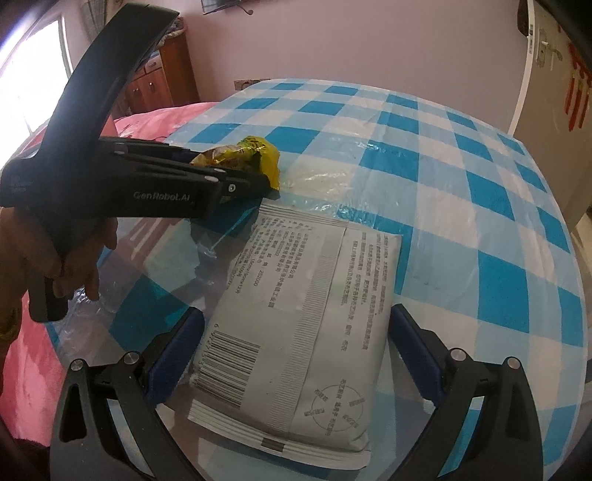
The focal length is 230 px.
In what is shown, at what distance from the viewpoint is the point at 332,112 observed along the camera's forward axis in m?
0.279

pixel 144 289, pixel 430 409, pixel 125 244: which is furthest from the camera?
pixel 125 244

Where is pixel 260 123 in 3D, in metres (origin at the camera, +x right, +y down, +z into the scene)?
(-0.051, -0.164, 0.272)

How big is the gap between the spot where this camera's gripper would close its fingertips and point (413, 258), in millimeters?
81

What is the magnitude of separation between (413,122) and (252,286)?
31.0cm

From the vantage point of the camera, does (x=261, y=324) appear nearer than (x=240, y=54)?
Yes

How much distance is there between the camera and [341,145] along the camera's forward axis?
221mm

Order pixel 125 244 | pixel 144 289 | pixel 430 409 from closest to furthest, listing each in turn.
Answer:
1. pixel 430 409
2. pixel 144 289
3. pixel 125 244

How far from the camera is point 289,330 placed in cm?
9.6

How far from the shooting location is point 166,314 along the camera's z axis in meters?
0.125

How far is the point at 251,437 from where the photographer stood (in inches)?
2.73

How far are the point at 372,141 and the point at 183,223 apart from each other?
209mm

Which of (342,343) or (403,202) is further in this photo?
(403,202)

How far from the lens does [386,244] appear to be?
0.126 metres

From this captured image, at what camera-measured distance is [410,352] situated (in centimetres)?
8.0

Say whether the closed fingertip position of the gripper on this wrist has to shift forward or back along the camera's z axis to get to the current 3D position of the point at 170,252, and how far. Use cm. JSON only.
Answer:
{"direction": "forward", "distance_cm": 2.6}

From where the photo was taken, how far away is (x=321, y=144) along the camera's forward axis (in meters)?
0.224

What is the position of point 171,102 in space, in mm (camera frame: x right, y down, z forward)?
(-1104, -1245, 1469)

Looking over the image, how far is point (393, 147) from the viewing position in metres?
0.216

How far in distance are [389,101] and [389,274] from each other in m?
0.351

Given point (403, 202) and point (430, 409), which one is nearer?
point (430, 409)

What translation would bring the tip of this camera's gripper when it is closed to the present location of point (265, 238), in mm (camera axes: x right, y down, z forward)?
(-21, -40, 6)

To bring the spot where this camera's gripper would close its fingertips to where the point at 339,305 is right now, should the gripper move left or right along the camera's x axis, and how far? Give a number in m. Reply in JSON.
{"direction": "right", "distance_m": 0.018}

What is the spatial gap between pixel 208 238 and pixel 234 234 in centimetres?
2.0

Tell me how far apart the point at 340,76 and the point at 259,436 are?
1591 millimetres

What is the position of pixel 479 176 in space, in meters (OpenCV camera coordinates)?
(0.203, -0.077, 0.187)

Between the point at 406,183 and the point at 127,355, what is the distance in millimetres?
223
